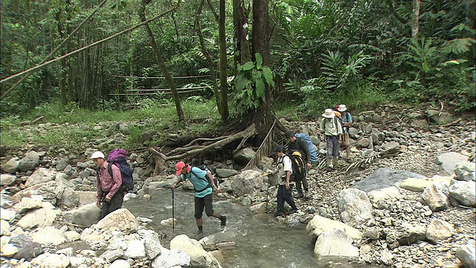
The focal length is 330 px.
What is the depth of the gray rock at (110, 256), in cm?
460.2
